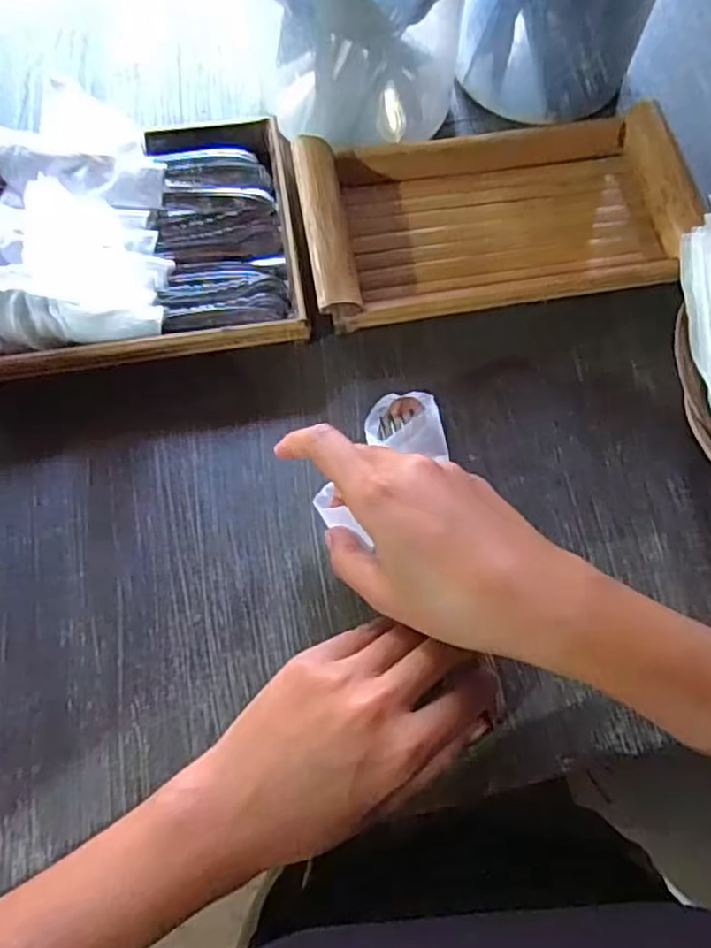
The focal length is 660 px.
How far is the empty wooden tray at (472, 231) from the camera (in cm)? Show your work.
Opposite edges: (306, 241), (694, 181)
Real size ≈ 25.5 cm
Size in the image = √((694 − 306)² + (241 − 181)²) = 393 px
Distance = focal length × real size ÷ size in the image = 660 × 25.5 ÷ 393 = 42.8 cm
